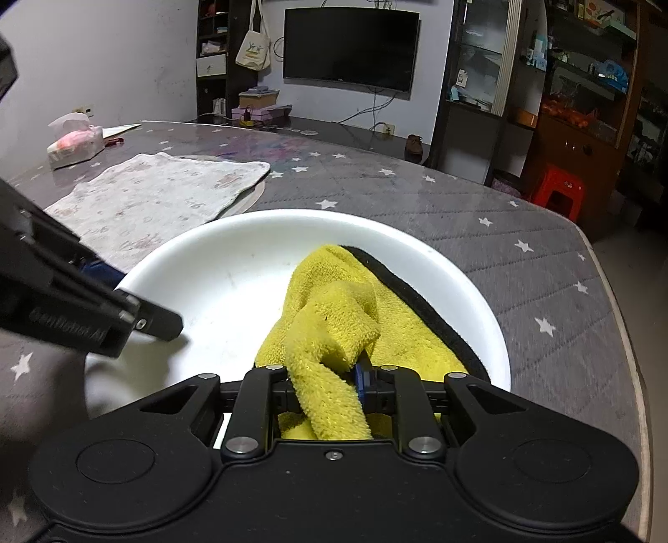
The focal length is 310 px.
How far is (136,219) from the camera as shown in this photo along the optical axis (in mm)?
297

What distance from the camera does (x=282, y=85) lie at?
220.5 centimetres

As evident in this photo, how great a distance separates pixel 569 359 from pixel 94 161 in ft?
2.54

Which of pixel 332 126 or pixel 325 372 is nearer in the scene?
pixel 325 372

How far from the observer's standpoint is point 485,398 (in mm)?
75

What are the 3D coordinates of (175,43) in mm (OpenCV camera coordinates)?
(-1247, -1844, 1715)

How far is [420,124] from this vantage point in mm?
1974

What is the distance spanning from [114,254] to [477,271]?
34.1 centimetres

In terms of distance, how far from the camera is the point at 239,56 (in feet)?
6.35

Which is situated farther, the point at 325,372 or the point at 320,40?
the point at 320,40

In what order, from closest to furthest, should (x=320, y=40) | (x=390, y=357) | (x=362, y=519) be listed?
(x=362, y=519) → (x=390, y=357) → (x=320, y=40)

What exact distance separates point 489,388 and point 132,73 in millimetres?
2581

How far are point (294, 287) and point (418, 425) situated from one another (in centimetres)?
12.7

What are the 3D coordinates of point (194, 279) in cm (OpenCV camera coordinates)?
(-9.6, 0.2, 20.0)

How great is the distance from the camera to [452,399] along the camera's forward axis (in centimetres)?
7.9

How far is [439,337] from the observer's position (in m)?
0.14

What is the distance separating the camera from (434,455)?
0.05 metres

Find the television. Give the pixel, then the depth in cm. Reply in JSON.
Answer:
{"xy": [351, 50], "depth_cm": 181.1}
